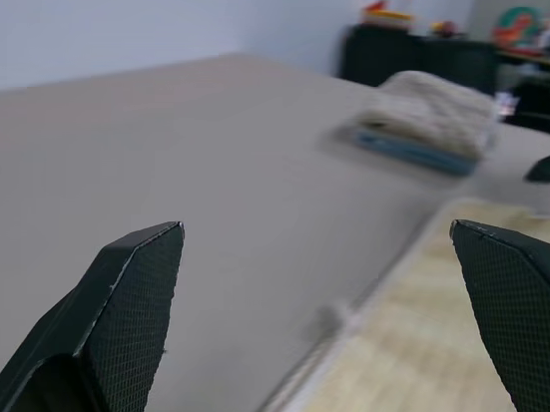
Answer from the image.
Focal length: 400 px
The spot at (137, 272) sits 7.4cm from the camera.
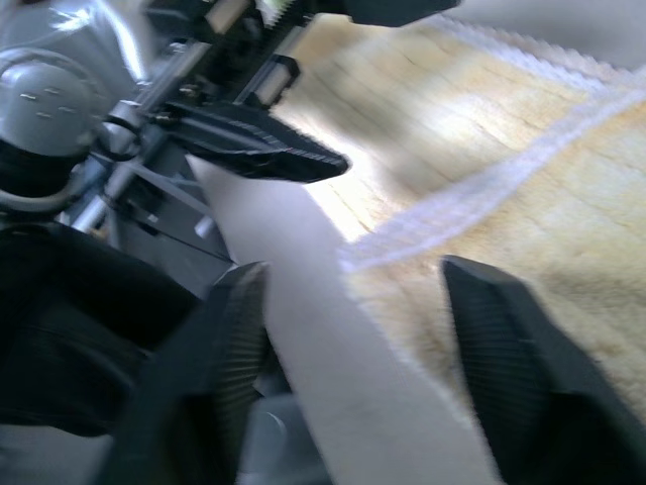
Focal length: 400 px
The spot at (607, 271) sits 10.6cm from the camera.
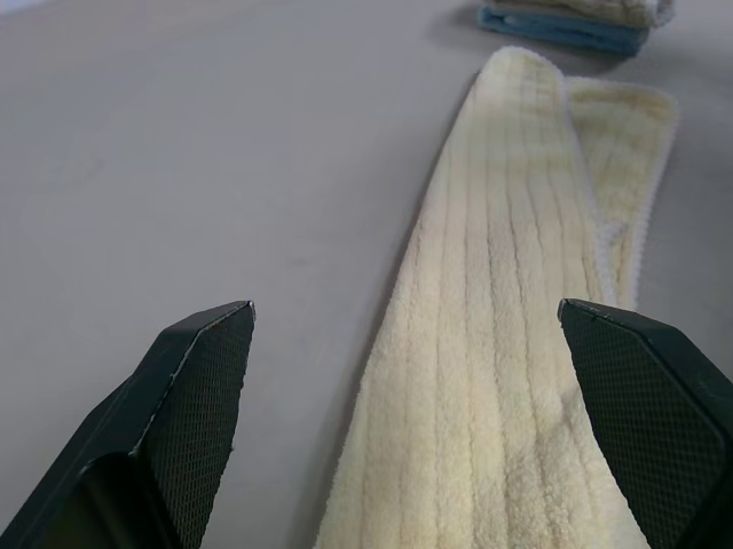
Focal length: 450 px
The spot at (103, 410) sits 6.3cm from the camera.
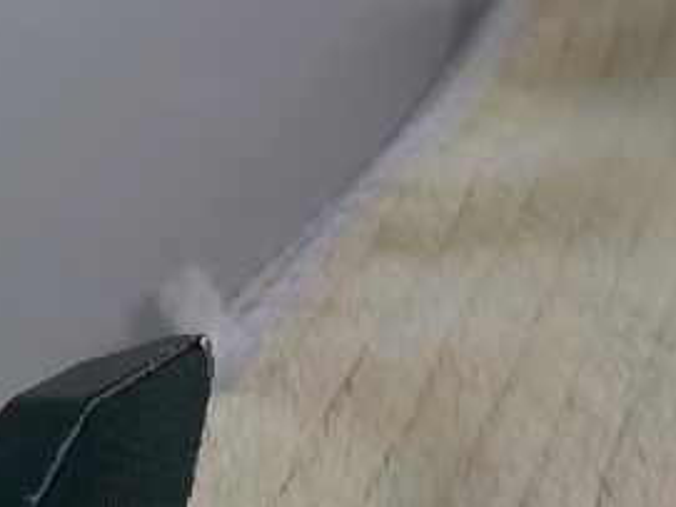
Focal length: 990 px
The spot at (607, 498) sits 16.2cm from the camera.
